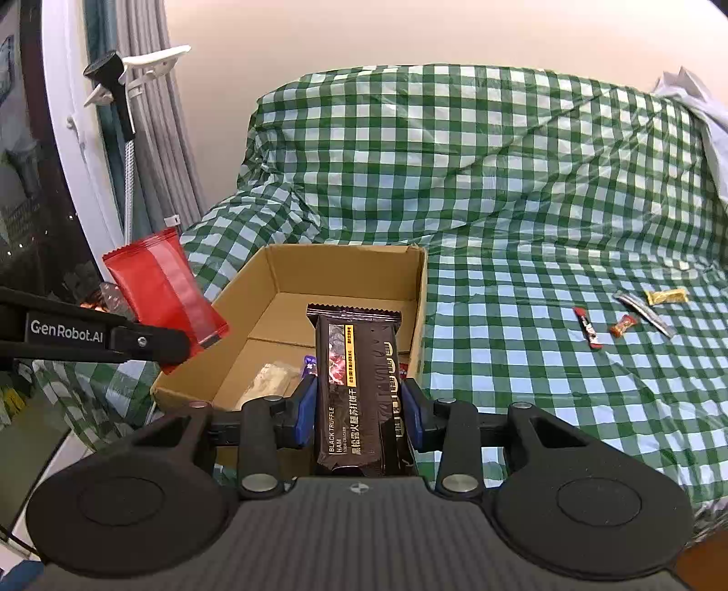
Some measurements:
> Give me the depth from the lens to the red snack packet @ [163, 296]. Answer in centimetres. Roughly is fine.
18 cm
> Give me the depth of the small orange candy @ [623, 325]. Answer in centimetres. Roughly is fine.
48 cm
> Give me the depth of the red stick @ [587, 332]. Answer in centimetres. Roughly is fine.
49 cm
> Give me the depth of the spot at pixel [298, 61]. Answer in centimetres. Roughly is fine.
77 cm
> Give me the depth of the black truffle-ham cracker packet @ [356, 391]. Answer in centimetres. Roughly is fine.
14 cm
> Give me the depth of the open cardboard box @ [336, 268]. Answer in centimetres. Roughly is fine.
57 cm
